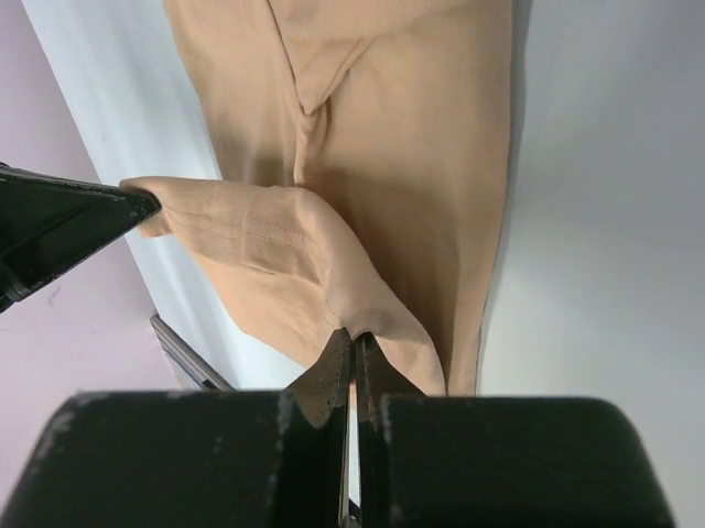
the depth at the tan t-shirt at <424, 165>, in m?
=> Maybe 0.170 meters.
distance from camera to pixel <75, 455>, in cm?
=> Roughly 3.7 centimeters.
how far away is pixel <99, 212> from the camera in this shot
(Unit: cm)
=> It's about 25.1 centimeters away.
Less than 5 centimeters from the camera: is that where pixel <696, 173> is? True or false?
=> false
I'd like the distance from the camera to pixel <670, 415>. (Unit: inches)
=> Looks like 6.2 inches.
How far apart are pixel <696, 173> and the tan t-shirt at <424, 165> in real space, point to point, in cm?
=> My estimate is 8.7 centimeters.
